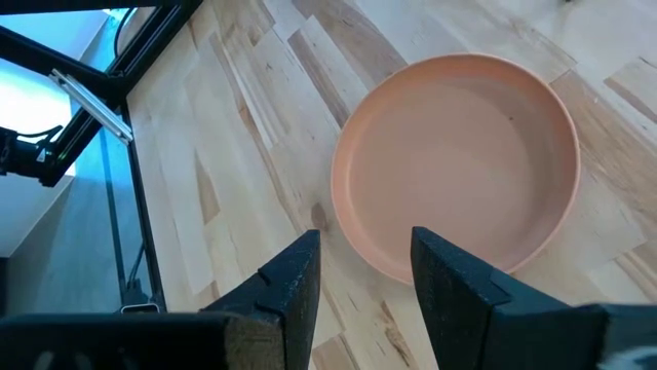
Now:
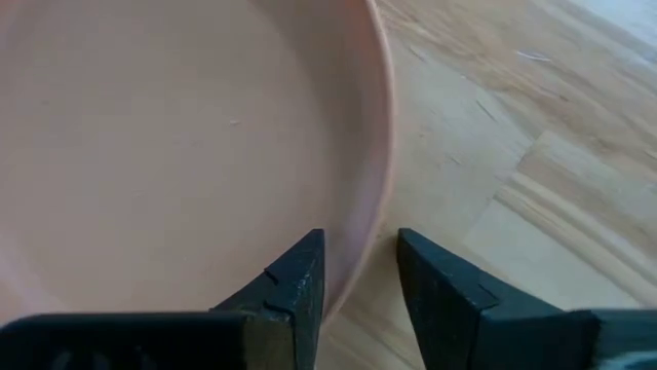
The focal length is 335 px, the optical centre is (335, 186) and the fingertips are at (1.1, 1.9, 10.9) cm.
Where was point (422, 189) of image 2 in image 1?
[573, 243]
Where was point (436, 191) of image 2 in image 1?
[581, 247]
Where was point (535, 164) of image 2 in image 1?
[642, 250]
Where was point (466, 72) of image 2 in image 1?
[620, 195]
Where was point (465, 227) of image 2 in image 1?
[590, 268]
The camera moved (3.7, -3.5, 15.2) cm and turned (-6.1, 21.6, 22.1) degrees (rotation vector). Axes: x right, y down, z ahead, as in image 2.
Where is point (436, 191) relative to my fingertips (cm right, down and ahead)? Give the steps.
In image 1: (581, 247)
Lens distortion: small
Without the rotation = (581, 247) rotated by (6.1, -21.6, -22.1) degrees = (423, 145)
Shift in y = 145 - 191 = -46 px
Pixels from centre = 145 - 186 = -41 px
Depth = (focal length * move down - pixels from centre * move ahead) / shift = (335 * (-3.5) - (-41) * 15.2) / (-46) = (-1172.5 - (-623.2)) / (-46) = -549.3 / (-46) = 11.9 cm
Right of the camera = (x - centre x) * depth / focal length = (436 - 335) * 11.9 / 335 = 3.6 cm
Down from the camera = (y - centre y) * depth / focal length = (191 - 186) * 11.9 / 335 = 0.2 cm
Offset = (right, down, depth) - fingertips = (3.6, 0.2, 11.9) - (1.1, 1.9, 10.9) = (2.5, -1.7, 1.0) cm
Is that point where the fingertips would close? no
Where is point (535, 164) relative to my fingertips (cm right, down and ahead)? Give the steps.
In image 1: (642, 250)
Lens distortion: too large to triangulate
Depth by eye ≈ 10.3 cm
Right of the camera = (x - centre x) * depth / focal length = (535 - 335) * 10.3 / 335 = 6.1 cm
Down from the camera = (y - centre y) * depth / focal length = (164 - 186) * 10.3 / 335 = -0.7 cm
Offset = (right, down, depth) - fingertips = (6.1, -0.7, 10.3) - (1.1, 1.9, 10.9) = (5.0, -2.6, -0.6) cm
Is that point where the fingertips would close? no
